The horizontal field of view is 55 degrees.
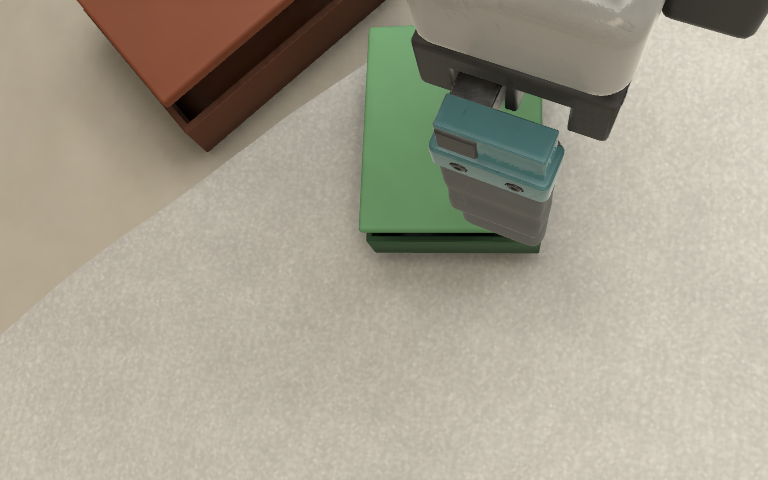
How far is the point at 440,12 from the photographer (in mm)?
145

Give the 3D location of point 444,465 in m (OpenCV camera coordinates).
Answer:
(0.027, 0.101, 0.329)

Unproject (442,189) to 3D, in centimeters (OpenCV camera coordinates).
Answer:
(2.6, -2.2, 31.9)

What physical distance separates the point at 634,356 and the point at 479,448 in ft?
0.267

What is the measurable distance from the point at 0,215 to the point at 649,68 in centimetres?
35.3

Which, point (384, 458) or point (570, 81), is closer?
point (570, 81)

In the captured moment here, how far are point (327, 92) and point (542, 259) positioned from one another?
14.3cm

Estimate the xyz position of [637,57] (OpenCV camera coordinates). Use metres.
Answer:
(0.048, -0.035, 0.139)

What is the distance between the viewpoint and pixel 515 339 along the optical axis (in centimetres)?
34.1

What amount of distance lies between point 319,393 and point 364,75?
16.6 centimetres

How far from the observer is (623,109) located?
359 millimetres

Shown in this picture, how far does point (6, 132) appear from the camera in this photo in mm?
416

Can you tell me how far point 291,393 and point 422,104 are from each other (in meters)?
0.151

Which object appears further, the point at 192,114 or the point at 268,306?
the point at 192,114

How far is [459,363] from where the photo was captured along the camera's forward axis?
343 mm

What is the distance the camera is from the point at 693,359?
327 mm

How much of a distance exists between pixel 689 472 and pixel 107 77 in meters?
0.361

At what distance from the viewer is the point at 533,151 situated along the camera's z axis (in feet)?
0.539

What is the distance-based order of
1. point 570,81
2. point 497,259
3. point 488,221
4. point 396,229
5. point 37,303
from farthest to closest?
point 37,303
point 497,259
point 396,229
point 488,221
point 570,81

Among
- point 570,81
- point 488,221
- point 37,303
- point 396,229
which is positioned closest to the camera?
point 570,81

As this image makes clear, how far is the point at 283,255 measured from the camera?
370 millimetres

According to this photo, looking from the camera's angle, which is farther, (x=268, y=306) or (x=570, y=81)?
(x=268, y=306)

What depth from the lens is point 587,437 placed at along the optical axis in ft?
1.068
